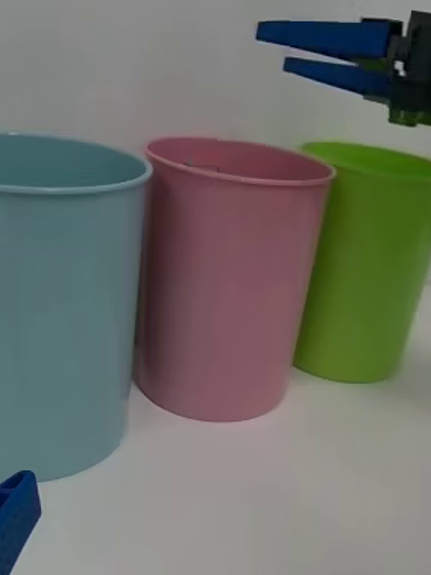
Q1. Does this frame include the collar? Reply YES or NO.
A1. NO

Q2. Where in the image can you see the pink bin?
A2. (226,282)

